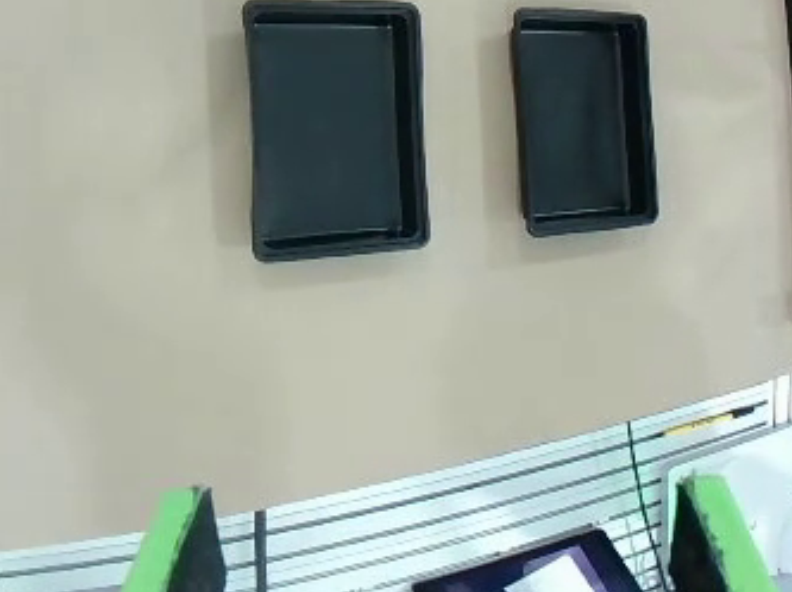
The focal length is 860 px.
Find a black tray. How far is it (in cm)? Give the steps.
Position in the image: (336, 65)
Edge pixels: (252, 131), (419, 124)
Size in pixels = sqrt((419 - 252)**2 + (131 - 124)**2) = 167 px
Actual size ~ 12.8 cm
Depth = focal length * actual size / size in pixels = 860 * 12.8 / 167 = 65.9 cm
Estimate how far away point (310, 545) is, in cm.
81.7
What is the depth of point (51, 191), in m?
0.57
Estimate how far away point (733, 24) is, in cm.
82.1
